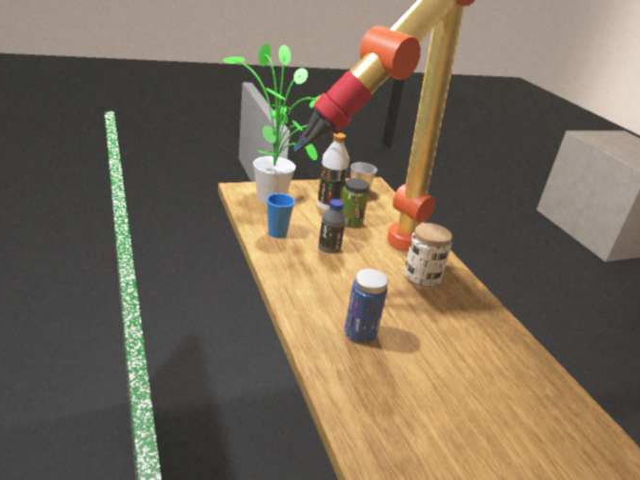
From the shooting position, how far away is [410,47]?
2.948 feet

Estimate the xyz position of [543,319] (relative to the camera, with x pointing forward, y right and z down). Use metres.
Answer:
(2.551, 1.062, 0.379)

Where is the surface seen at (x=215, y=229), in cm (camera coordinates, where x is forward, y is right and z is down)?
(287.9, -54.7, -5.7)

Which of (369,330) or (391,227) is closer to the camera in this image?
(369,330)

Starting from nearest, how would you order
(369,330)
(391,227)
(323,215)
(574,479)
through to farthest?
(574,479)
(369,330)
(323,215)
(391,227)

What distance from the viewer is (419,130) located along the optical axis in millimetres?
1199

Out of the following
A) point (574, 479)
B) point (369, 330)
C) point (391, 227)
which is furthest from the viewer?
point (391, 227)

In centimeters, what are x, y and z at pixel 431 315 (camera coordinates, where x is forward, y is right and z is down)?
(113.5, 23.5, 15.9)

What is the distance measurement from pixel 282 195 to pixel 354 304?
42.4 centimetres

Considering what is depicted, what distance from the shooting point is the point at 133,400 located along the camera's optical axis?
614 millimetres

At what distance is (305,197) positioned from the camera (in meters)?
1.522

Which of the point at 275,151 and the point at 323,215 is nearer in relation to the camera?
the point at 323,215

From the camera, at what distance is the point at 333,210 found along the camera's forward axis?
1.246 metres

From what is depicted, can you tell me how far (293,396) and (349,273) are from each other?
901mm

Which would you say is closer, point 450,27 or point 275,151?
point 450,27

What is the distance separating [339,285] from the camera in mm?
1188

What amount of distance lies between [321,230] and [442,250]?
0.287 metres

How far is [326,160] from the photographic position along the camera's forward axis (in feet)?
4.634

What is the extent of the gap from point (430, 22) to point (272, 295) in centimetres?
60.4

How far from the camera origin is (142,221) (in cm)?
285.3

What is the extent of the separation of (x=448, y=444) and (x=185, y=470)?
1.087m

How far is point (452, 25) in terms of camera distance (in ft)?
3.486

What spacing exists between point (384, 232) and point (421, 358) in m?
0.459
